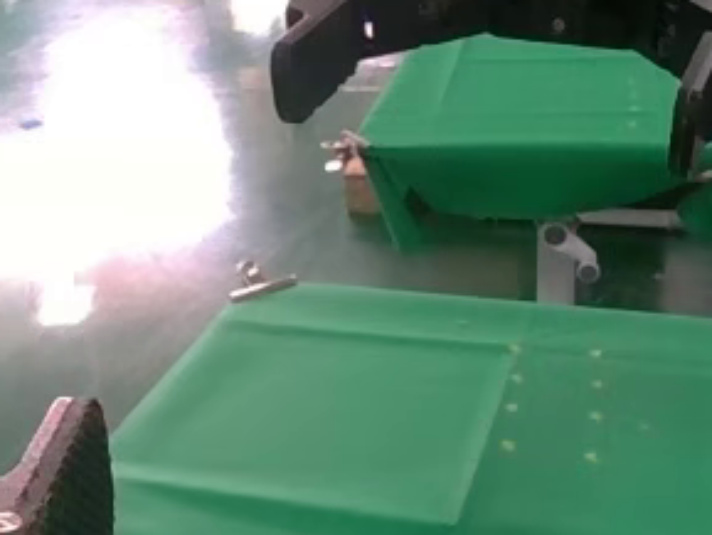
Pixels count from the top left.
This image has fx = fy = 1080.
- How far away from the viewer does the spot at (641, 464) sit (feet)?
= 2.9
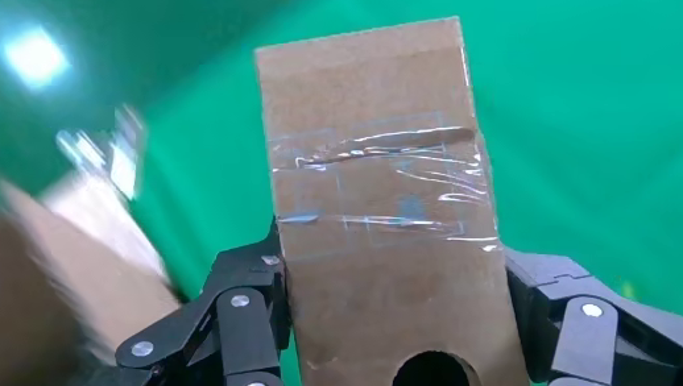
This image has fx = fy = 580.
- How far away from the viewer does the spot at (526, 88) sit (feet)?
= 1.8
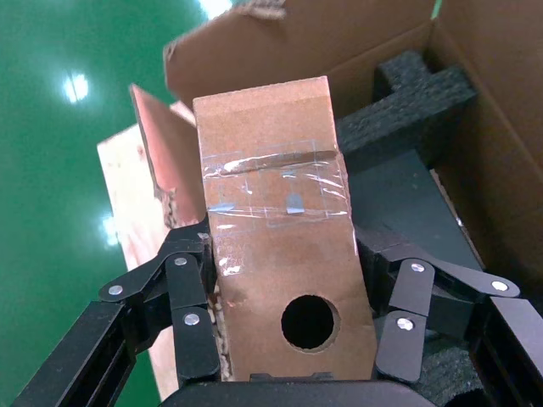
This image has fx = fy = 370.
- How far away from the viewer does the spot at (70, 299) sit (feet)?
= 1.7
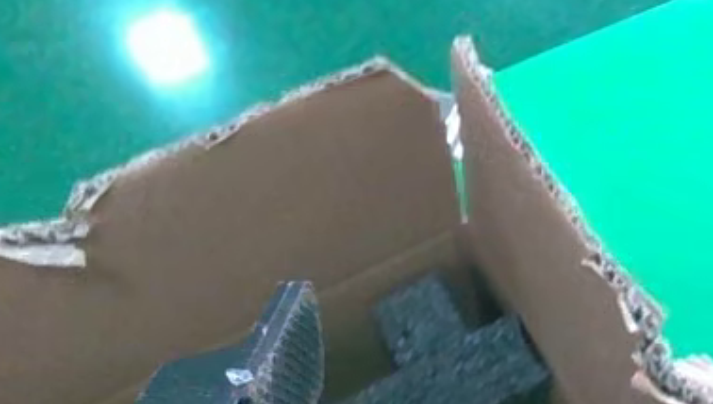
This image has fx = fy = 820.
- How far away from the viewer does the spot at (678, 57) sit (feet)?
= 1.7
